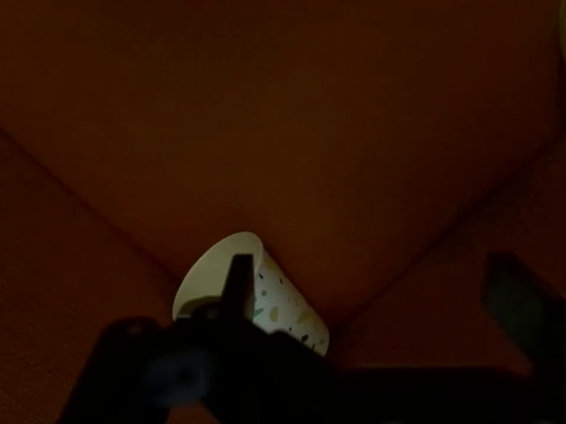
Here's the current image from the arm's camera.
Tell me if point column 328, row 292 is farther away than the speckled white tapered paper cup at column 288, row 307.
Yes.

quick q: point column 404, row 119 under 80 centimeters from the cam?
Yes.

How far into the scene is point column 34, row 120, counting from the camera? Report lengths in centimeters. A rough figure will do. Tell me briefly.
Point column 34, row 120 sits 32 centimeters from the camera.

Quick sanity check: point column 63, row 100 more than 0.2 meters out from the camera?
Yes.

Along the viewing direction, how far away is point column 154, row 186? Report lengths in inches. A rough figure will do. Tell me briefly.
From the lens, point column 154, row 186 is about 13 inches away.

